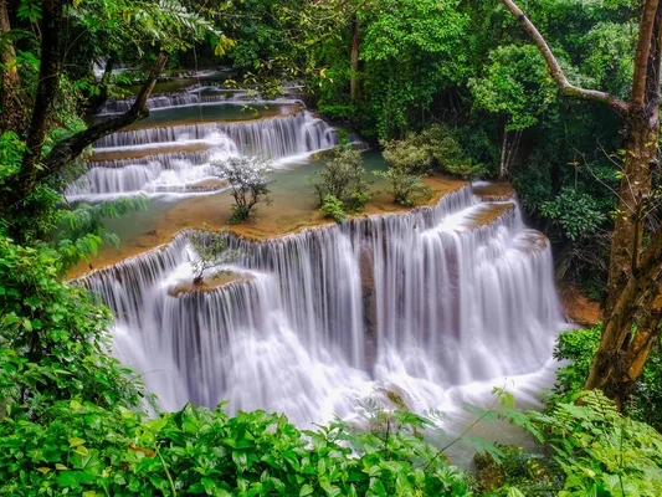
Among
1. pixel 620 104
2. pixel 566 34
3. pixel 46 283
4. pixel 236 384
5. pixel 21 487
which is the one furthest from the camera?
pixel 566 34

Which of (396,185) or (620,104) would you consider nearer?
(620,104)

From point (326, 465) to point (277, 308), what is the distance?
6.76 m

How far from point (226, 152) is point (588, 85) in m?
8.92

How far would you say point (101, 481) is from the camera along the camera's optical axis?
6.47 ft

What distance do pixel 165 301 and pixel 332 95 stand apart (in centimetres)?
1051

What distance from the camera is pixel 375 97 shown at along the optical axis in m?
13.8

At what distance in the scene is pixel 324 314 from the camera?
9468mm

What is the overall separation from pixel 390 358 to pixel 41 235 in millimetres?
6838

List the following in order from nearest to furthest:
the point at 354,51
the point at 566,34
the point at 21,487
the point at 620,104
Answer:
the point at 21,487
the point at 620,104
the point at 566,34
the point at 354,51

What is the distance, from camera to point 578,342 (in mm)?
7484

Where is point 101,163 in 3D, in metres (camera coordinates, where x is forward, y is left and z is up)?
(11.02, 5.36, 1.99)

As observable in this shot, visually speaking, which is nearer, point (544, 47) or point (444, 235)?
point (544, 47)

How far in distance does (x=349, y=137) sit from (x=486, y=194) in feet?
15.9

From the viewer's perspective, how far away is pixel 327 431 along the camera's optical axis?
7.11ft

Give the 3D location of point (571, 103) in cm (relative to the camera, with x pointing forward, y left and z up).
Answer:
(1220, -620, 372)

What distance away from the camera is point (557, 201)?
40.4ft

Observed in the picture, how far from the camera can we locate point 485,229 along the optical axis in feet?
35.6

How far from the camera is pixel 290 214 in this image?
10.1 metres

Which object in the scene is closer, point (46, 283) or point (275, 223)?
point (46, 283)

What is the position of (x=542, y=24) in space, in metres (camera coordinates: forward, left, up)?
(12.08, -5.38, 5.71)

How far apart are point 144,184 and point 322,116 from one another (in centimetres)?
690

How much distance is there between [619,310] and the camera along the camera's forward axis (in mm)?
4319
